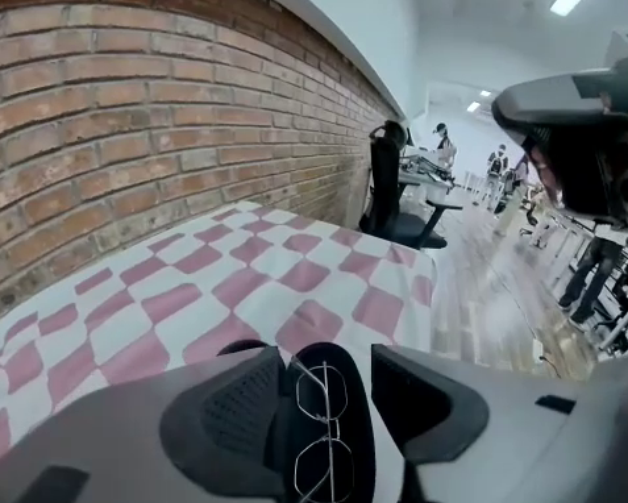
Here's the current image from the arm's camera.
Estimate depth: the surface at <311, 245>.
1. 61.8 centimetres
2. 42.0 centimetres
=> 2.
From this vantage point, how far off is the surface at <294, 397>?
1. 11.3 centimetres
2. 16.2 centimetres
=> 2.
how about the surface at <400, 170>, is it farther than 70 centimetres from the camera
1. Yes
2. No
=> 1.
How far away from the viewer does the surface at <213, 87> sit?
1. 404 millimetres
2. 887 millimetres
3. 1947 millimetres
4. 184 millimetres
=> 1.
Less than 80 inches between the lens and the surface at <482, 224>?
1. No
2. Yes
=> 1.
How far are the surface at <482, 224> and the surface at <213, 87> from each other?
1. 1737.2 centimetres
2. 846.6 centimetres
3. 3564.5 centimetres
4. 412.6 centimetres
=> 4.
